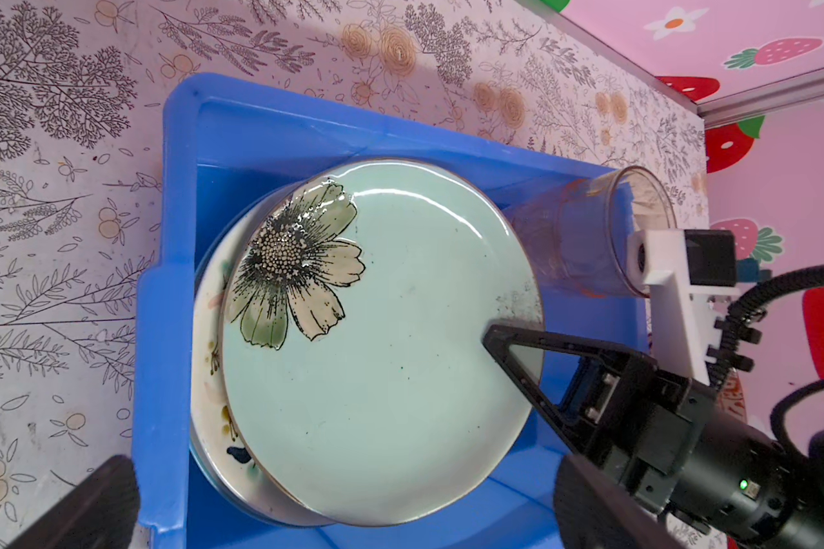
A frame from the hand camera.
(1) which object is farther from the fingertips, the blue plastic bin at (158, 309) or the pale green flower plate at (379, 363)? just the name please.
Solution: the pale green flower plate
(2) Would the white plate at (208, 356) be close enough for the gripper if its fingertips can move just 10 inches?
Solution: yes
